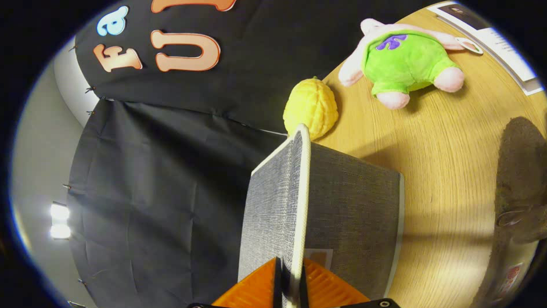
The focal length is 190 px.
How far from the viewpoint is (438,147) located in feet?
0.594

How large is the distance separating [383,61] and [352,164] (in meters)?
0.157

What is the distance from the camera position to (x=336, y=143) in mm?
417

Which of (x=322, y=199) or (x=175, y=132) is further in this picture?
(x=175, y=132)

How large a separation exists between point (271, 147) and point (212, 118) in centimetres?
38.4

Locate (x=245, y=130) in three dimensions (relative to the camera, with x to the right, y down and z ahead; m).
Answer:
(-0.153, -0.152, 1.047)

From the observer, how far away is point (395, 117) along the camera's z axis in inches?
10.50

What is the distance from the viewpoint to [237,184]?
954 millimetres

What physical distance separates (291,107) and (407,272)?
0.434m

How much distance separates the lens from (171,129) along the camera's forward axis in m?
0.997

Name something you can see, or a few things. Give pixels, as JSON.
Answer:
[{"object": "table", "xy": [451, 154]}, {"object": "lid", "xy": [274, 206]}]

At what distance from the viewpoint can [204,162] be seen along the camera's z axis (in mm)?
963

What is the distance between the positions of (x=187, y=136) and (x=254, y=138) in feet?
1.253

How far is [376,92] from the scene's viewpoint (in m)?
0.215

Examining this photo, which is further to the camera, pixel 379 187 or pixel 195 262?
pixel 195 262

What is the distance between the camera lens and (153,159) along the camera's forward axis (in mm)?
917

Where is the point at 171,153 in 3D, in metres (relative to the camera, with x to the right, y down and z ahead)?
(-0.560, -0.023, 0.945)

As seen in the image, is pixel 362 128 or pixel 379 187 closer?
pixel 379 187
